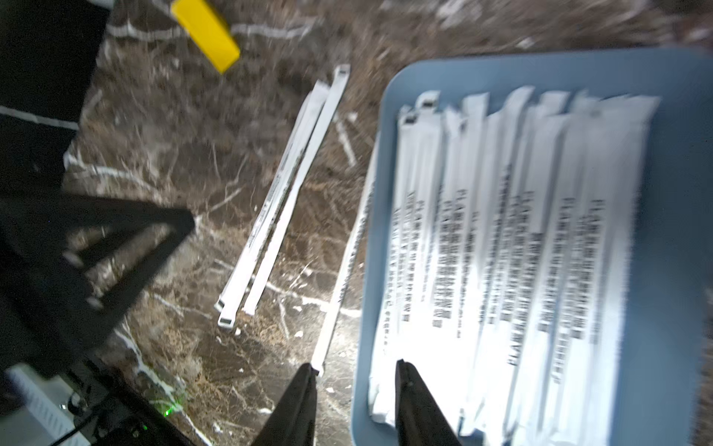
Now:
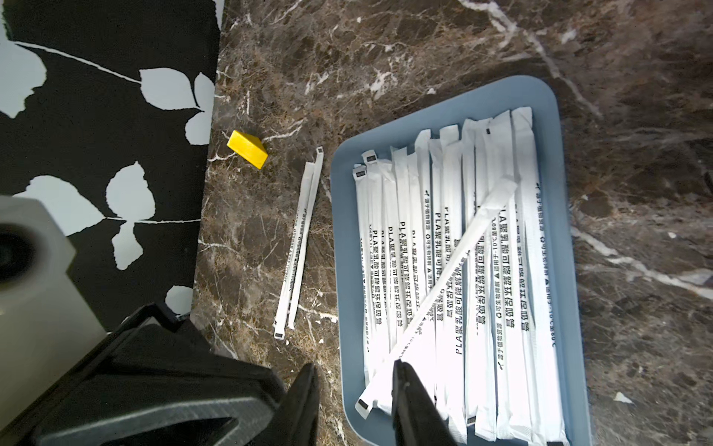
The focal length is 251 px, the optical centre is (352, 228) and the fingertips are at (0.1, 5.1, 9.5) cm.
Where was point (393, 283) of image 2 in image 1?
[435, 273]
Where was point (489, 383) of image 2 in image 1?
[537, 395]
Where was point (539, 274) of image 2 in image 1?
[618, 286]
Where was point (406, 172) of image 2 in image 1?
[481, 135]
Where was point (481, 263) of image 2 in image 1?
[556, 264]
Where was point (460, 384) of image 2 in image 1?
[505, 398]
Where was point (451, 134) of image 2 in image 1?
[556, 103]
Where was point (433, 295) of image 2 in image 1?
[488, 293]
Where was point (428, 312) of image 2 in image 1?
[476, 313]
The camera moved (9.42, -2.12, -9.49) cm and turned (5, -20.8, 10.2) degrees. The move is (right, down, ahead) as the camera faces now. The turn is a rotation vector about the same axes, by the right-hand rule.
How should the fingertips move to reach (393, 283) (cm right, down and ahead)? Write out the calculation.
In image 1: (435, 273)
Lens distortion: small
Corrected for the turn = (435, 273) rotated by (-5, 20.8, -10.2) degrees = (570, 280)
Parallax in x = 570 - 393 = 177 px
Pixels from centre = 570 - 352 = 218 px
Depth = (focal length × move right - pixels from centre × move ahead) / parallax = (251 × 9.42 - 218 × (-9.49)) / 177 = (2364.42 - (-2068.82)) / 177 = 4433.24 / 177 = 25.0 cm
Right of the camera ≈ 4.1 cm
Down from the camera ≈ 5.1 cm
From the fingertips = (right, down, depth) - fingertips = (4.1, 5.1, 25.0) - (0.1, 5.1, 9.5) = (4.0, 0.0, 15.5) cm
Would the fingertips close on that exact spot? no
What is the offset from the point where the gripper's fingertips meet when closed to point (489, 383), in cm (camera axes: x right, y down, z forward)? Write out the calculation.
In image 1: (537, 395)
Lens distortion: small
Corrected for the turn = (537, 395) rotated by (-5, 20.8, -10.2) degrees = (831, 465)
Parallax in x = 831 - 489 = 342 px
Pixels from centre = 831 - 352 = 479 px
Depth = (focal length × move right - pixels from centre × move ahead) / parallax = (251 × 9.42 - 479 × (-9.49)) / 342 = (2364.42 - (-4545.71)) / 342 = 6910.13 / 342 = 20.2 cm
Right of the camera ≈ 11.1 cm
Down from the camera ≈ 11.6 cm
From the fingertips = (right, down, depth) - fingertips = (11.1, 11.6, 20.2) - (0.1, 5.1, 9.5) = (11.0, 6.5, 10.7) cm
Would the fingertips close on that exact spot? no
